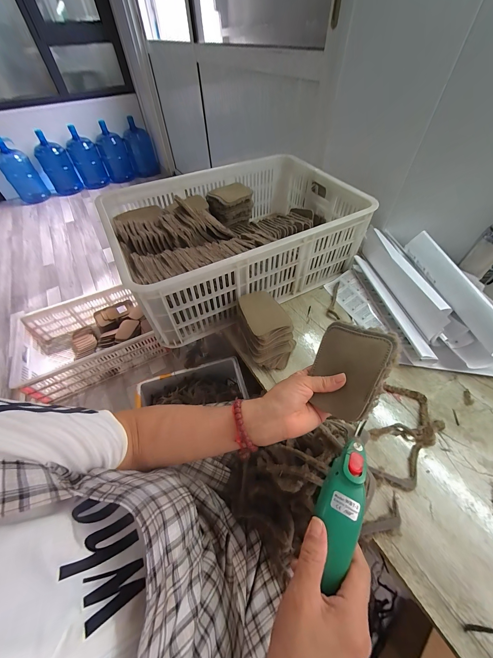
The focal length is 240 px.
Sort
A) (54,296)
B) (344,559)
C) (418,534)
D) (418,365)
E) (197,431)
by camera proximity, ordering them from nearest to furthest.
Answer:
(344,559), (197,431), (418,534), (418,365), (54,296)

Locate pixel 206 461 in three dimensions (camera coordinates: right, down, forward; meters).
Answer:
(-0.073, 0.245, 0.437)

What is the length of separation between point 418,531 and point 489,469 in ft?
0.580

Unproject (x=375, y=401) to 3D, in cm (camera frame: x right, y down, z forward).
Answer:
(15.6, 8.7, 28.4)

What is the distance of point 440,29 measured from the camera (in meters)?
0.790

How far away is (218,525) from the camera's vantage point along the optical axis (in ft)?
1.061

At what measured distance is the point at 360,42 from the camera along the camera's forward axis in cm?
74.4

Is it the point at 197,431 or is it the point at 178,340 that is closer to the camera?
the point at 197,431

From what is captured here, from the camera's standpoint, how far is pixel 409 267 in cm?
63.3

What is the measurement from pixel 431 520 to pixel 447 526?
22mm

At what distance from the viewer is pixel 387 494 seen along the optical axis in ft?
1.257

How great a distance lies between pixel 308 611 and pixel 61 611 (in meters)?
0.179

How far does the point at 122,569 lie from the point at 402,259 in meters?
0.806

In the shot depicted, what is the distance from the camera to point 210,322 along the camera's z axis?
59.6 centimetres

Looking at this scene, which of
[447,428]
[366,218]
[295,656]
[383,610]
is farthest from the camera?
[383,610]

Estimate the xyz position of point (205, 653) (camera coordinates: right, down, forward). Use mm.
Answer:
(-33, 264, 189)

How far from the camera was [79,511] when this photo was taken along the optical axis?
0.192m

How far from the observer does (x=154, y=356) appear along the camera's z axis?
122.8cm

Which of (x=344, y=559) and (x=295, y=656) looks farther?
(x=344, y=559)

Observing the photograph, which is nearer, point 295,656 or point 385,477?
point 295,656

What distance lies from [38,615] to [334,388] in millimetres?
304

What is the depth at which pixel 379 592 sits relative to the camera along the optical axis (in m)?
0.684

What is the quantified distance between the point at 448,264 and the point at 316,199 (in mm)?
438
